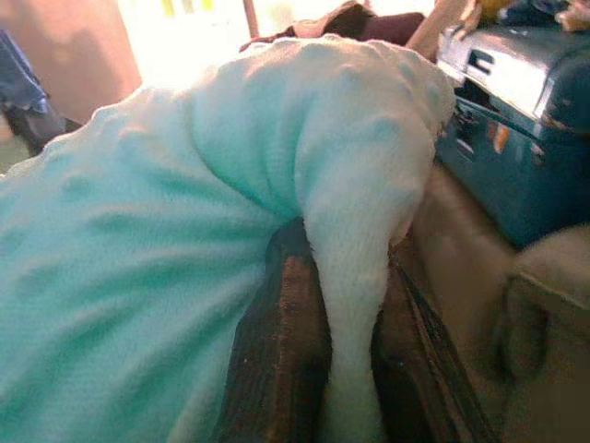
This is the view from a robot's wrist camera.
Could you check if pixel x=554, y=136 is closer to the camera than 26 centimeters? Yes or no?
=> No
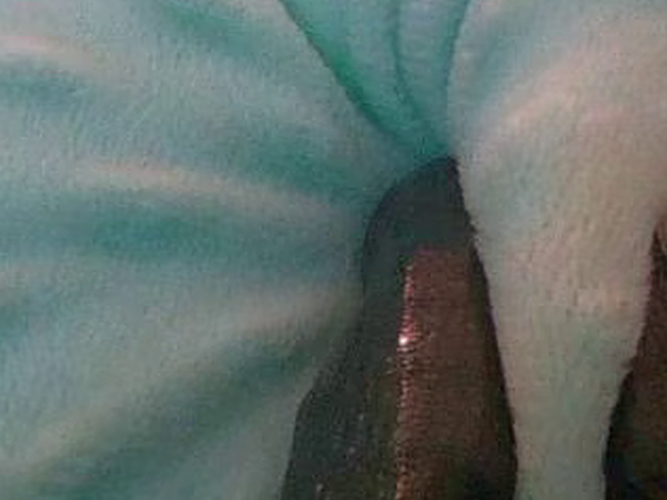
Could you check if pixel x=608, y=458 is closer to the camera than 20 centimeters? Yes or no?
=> Yes
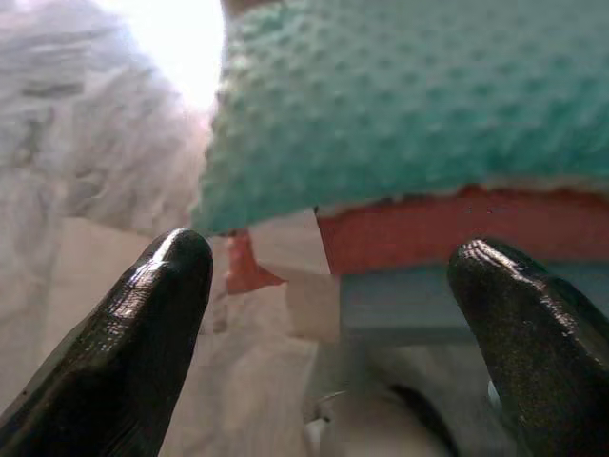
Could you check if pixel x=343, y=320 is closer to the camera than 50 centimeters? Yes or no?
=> Yes
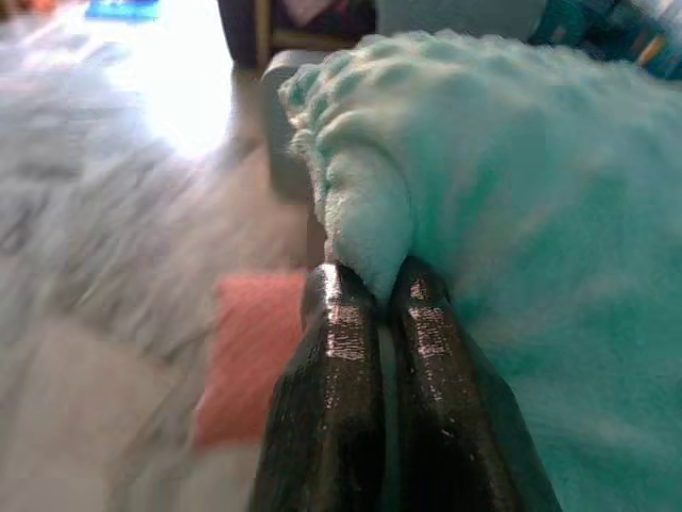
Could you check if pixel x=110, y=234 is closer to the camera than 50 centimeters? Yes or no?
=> No
